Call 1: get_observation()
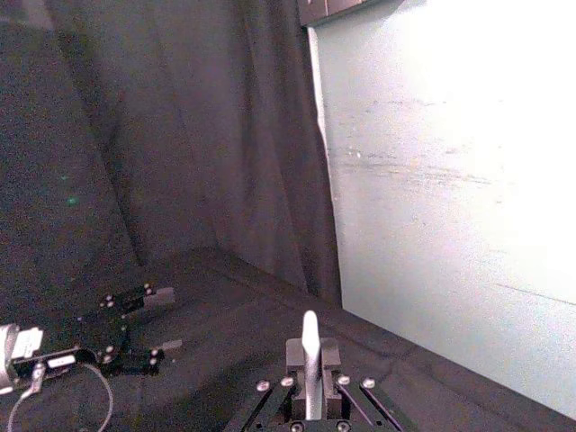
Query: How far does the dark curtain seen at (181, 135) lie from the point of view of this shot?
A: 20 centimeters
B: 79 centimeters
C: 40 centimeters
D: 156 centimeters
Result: B
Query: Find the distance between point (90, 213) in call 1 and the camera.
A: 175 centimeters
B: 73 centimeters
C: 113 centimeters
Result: B
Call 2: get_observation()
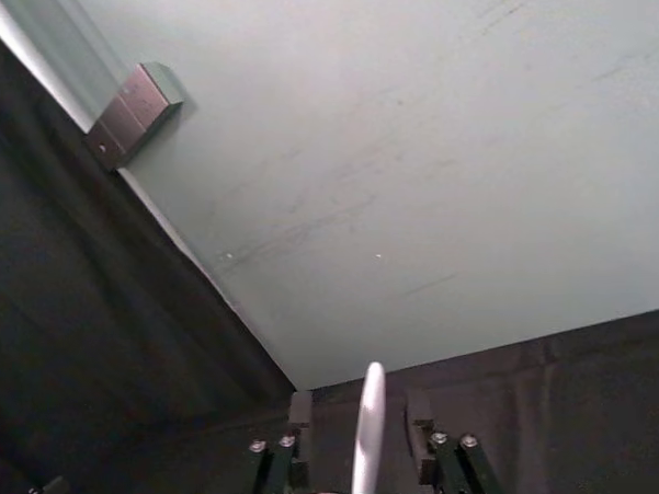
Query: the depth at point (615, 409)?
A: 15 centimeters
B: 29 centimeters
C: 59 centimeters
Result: B
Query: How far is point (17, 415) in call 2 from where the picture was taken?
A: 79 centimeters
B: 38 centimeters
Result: A
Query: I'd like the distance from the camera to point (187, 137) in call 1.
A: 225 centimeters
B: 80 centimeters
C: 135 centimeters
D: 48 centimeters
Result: B
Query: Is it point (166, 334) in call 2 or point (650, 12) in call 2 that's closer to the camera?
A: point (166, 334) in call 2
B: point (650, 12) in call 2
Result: B
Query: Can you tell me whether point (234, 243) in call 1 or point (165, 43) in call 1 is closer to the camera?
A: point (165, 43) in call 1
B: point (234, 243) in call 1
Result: A
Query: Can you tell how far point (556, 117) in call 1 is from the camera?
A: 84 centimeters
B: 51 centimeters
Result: B
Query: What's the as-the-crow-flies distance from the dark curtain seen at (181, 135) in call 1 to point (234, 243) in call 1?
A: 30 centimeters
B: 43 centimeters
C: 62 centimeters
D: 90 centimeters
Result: A
